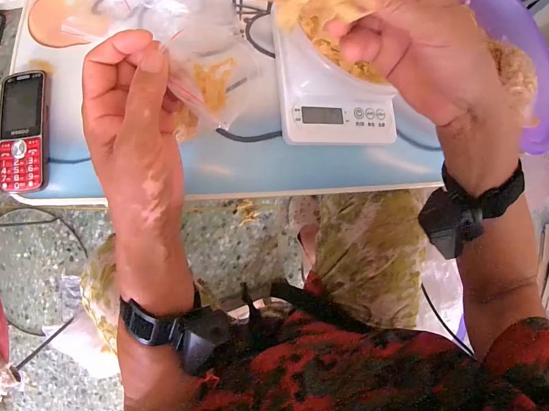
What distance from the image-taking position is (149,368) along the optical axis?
25.1cm

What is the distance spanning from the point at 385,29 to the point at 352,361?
0.28 m

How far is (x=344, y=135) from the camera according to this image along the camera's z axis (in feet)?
1.12

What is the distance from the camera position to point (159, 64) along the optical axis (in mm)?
184

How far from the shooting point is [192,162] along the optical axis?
1.000 feet

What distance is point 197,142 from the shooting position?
0.998 feet

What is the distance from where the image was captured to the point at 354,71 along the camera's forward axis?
10.71 inches

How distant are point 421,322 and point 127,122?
21.98 inches

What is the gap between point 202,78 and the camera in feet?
0.88

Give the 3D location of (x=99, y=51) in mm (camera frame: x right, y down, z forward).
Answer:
(-112, -100, 178)

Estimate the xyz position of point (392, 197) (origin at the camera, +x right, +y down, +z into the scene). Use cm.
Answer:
(15.0, -0.7, 40.5)

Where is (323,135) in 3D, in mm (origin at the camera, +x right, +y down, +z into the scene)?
(51, -71, 336)

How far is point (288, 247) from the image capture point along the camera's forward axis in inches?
35.38

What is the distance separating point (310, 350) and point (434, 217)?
0.579ft

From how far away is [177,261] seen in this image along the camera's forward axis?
9.86 inches
